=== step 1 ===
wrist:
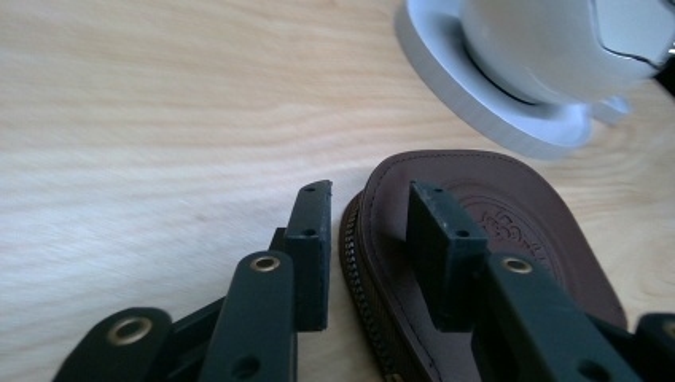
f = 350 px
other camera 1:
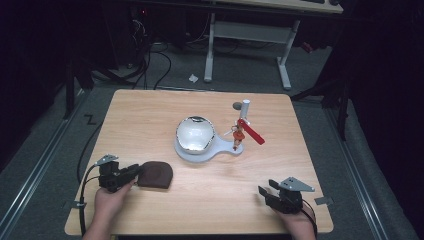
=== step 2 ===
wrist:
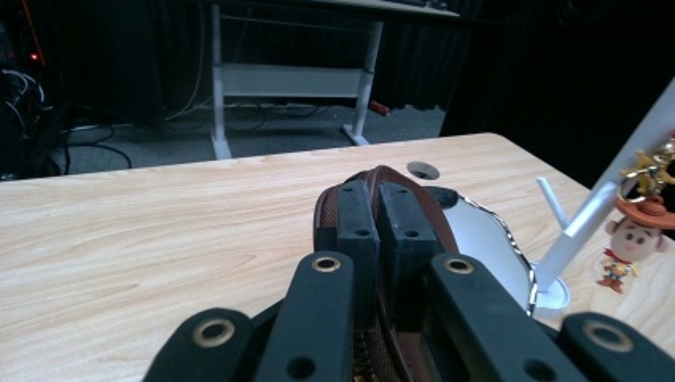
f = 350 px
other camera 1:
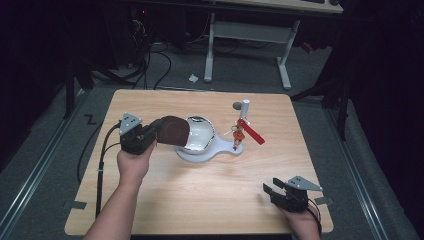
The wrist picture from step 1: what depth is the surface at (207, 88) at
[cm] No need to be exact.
About 14 cm
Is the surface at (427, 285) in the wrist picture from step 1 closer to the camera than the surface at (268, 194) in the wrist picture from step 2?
Yes
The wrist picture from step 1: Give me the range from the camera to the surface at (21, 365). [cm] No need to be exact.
About 8 cm
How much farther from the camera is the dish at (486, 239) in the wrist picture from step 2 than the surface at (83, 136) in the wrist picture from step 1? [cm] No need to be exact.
15 cm
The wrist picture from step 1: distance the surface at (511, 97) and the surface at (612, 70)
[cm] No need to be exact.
About 6 cm
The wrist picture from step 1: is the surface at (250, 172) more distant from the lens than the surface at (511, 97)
No
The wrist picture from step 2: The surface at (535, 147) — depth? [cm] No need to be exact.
About 137 cm
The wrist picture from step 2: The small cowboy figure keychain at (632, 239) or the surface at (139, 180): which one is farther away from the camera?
The surface at (139, 180)
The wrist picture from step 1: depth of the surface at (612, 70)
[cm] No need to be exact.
About 18 cm
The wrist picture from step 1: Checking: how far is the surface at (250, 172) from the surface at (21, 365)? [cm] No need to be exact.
About 8 cm
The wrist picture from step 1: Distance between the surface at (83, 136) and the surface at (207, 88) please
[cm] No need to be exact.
About 5 cm
